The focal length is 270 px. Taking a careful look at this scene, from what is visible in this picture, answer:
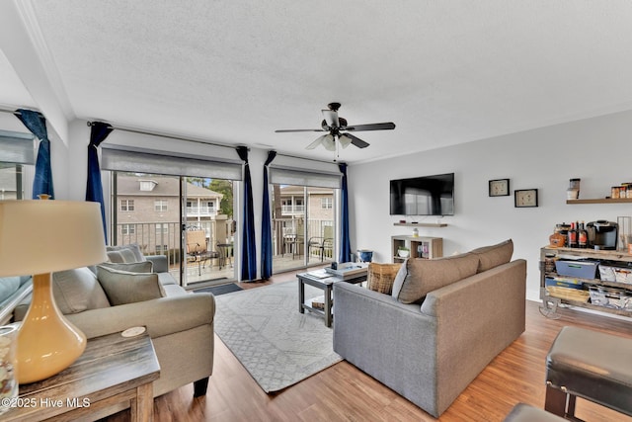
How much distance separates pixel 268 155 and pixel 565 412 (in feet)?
15.3

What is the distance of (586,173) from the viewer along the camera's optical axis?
3.22m

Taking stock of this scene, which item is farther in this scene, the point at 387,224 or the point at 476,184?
the point at 387,224

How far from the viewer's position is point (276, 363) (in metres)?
2.19

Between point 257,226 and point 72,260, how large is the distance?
12.6 feet

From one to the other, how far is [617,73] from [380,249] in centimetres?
412

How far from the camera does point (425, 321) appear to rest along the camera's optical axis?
1.60m

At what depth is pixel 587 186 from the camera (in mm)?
3209

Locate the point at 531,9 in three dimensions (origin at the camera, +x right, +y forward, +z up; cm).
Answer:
(122, 155, 114)

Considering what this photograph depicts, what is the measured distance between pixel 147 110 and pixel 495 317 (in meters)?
3.93

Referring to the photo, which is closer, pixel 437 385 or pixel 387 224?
pixel 437 385

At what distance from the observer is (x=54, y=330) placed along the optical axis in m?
1.07

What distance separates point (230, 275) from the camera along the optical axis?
4.92m

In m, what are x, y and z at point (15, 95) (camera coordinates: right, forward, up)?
(-2.35, 2.13, 0.90)

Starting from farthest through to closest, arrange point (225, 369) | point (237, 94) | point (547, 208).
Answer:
point (547, 208) → point (237, 94) → point (225, 369)

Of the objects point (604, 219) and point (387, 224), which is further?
point (387, 224)

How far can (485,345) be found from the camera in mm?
2029

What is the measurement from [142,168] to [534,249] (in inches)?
213

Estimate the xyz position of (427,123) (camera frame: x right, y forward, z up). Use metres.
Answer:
(1.42, 3.49, 1.13)

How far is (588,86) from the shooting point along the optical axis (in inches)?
98.4

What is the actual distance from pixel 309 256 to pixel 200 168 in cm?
317

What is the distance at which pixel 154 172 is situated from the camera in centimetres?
383

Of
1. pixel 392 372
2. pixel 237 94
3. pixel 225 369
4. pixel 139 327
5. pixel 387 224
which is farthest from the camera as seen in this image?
pixel 387 224
